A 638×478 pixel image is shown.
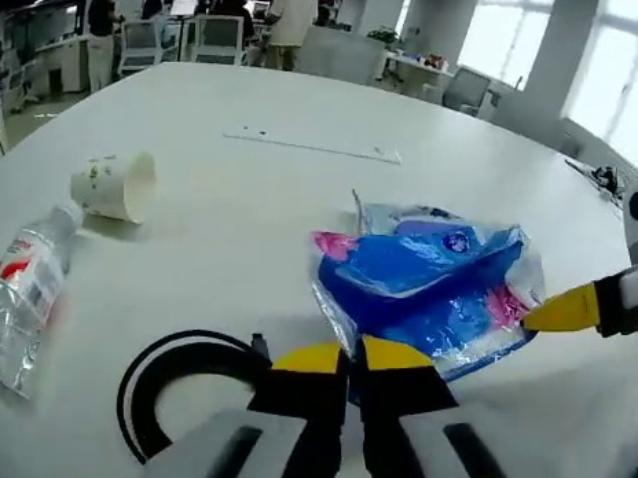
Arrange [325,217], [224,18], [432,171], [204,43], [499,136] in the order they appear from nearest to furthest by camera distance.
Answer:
[325,217] → [432,171] → [499,136] → [224,18] → [204,43]

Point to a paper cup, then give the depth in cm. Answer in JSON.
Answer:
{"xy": [117, 184], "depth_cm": 20.6}

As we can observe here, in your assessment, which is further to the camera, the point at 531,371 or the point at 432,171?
the point at 432,171

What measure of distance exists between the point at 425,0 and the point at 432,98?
159.75 inches

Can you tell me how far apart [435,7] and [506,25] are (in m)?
2.466

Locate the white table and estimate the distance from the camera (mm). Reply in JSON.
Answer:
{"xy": [263, 228], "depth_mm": 282}

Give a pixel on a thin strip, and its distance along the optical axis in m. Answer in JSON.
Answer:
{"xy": [310, 146], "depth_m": 0.436}

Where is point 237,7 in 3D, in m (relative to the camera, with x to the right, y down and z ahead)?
(-0.868, -2.149, 2.035)

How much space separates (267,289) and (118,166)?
0.172 metres

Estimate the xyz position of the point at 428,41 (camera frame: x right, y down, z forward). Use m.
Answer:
(2.006, -3.749, 4.313)

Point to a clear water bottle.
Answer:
(21, 297)

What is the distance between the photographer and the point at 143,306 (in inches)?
7.52

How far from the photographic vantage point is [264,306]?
21.8 centimetres

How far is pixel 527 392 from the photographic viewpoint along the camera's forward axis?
0.176m

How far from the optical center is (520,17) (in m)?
2.033

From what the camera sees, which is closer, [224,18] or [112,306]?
[112,306]

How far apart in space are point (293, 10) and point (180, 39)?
1.448m

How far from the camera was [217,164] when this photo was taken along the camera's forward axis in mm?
355

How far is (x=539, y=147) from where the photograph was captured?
36.58 inches

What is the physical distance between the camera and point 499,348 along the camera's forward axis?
0.131 meters

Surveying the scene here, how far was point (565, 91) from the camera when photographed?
1625 mm
